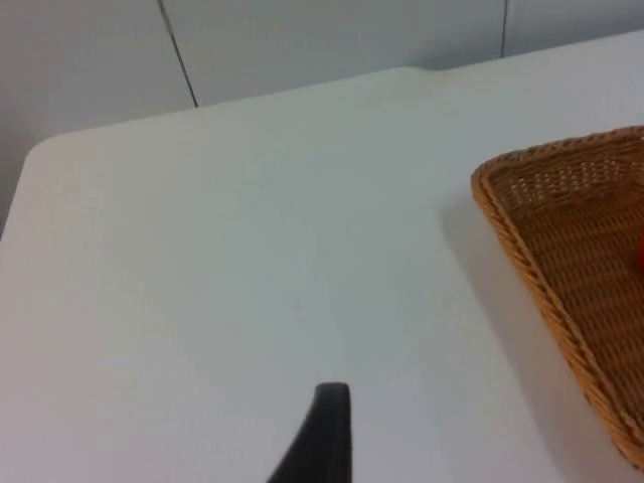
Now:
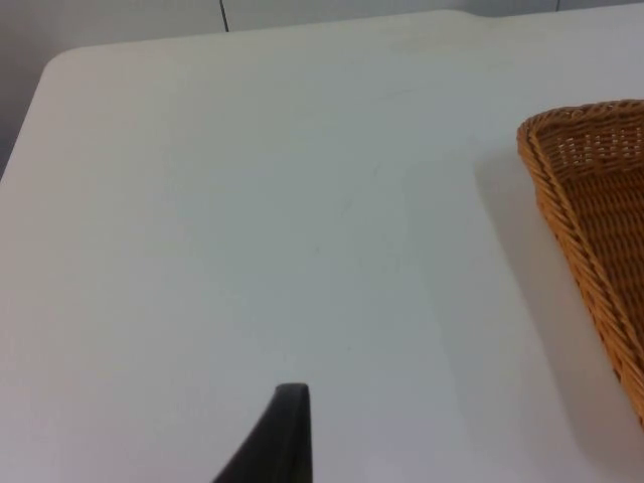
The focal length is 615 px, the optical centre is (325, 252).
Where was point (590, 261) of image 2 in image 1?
[547, 293]
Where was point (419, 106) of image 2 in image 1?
[381, 159]
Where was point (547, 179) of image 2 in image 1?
[502, 220]
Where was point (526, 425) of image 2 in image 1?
[507, 455]
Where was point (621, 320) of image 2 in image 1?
[581, 347]
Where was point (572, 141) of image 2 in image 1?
[523, 181]
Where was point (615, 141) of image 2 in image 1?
[563, 177]
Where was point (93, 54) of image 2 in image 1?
[71, 140]
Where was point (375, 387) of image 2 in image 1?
[363, 434]
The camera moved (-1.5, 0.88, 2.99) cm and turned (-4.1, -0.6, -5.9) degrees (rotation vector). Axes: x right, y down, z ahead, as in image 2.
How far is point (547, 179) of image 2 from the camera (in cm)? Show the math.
In image 1: (502, 220)
Lens distortion: small
With the camera's turn undone = (502, 220) rotated by (4.1, 0.6, 5.9) degrees = (515, 194)
Shift in x = 515 − 547 = -32 px
Pixels from centre = 515 − 325 = 190 px
Depth = (focal length × move right − pixels from centre × move ahead) / shift = (615 × (-1.5) − 190 × 2.99) / (-32) = (-922.5 − 568.1) / (-32) = -1490.6 / (-32) = 46.6 cm
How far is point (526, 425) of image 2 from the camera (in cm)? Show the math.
In image 1: (507, 455)
Lens distortion: small
With the camera's turn undone = (507, 455) rotated by (4.1, 0.6, 5.9) degrees = (491, 425)
Shift in x = 491 − 526 = -35 px
Pixels from centre = 491 − 325 = 166 px
Depth = (focal length × move right − pixels from centre × move ahead) / shift = (615 × (-1.5) − 166 × 2.99) / (-35) = (-922.5 − 496.34) / (-35) = -1418.84 / (-35) = 40.5 cm
